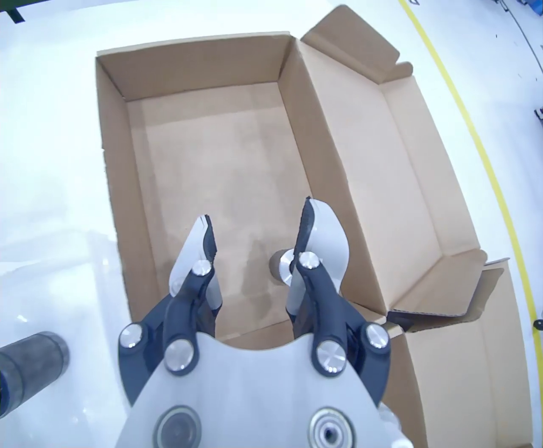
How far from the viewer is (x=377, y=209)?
214 mm

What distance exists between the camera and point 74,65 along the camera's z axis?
245 mm

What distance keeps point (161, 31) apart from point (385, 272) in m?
0.423

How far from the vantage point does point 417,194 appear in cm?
29.7

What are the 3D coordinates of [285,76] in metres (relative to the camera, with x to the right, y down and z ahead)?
(0.028, -0.183, 0.258)

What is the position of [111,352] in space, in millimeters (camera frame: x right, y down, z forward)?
(-161, 143, 203)

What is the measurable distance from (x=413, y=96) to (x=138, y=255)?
1.512 ft

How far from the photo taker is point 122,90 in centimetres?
22.8

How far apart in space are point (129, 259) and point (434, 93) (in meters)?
0.576

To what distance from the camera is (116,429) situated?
7.49 inches

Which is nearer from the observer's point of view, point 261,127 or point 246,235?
point 246,235

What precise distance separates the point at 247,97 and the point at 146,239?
21.9 centimetres

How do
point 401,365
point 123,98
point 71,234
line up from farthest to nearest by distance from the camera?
point 123,98, point 71,234, point 401,365

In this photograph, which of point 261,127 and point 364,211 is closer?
point 364,211

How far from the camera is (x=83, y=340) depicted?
200 millimetres

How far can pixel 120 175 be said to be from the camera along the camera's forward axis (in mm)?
191

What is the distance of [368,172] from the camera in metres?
0.224

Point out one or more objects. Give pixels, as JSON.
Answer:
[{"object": "dark metal cylinder", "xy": [32, 360]}]
